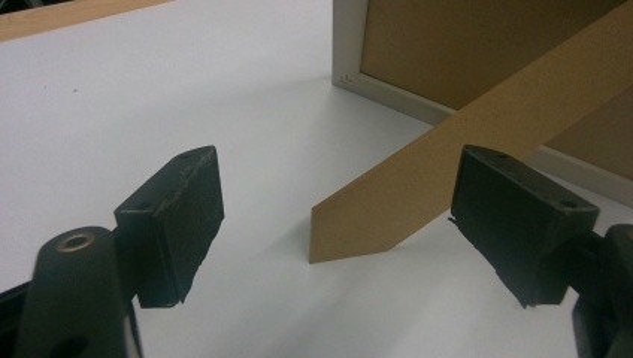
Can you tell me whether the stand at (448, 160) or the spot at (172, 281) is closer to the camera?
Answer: the spot at (172, 281)
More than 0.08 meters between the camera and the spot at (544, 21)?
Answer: yes
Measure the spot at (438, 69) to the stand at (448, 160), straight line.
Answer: 0.101 meters
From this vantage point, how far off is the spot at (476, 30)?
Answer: 0.206 meters
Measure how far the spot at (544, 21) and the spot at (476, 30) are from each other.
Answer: 0.035 meters
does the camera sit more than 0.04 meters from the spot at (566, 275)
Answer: yes
